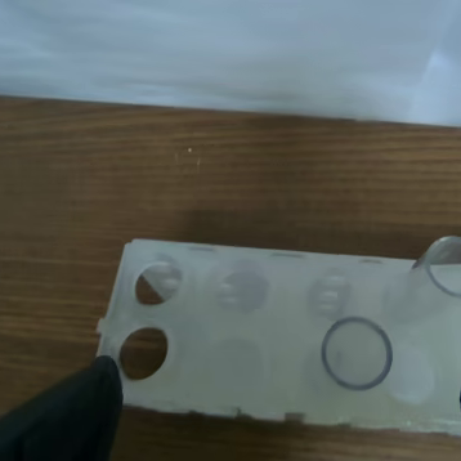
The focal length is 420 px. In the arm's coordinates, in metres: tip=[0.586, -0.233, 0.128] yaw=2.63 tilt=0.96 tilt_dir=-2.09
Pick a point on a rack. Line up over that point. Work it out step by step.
Rack: pixel (273, 334)
Spot straight below the gripper: (287, 403)
Error right in the image ≈ -0.005 m
Error up in the image ≈ 0.021 m
Image right, in the arm's axes = (cos(yaw), sin(yaw)) = (cos(2.63), sin(2.63)) = (-0.872, 0.490)
Image up, in the arm's axes = (-sin(yaw), cos(yaw)) = (-0.490, -0.872)
Move = error right * image right + error up * image up = -0.005 * (-0.872, 0.490) + 0.021 * (-0.490, -0.872) = (-0.006, -0.021) m
Goal = tip + move = (0.586, -0.233) + (-0.006, -0.021) = (0.580, -0.254) m
Distance to move = sqrt((-0.006)^2 + (-0.021)^2) = 0.022 m
Lined up before moving (within 0.02 m)? 0.022 >= 0.02, so no
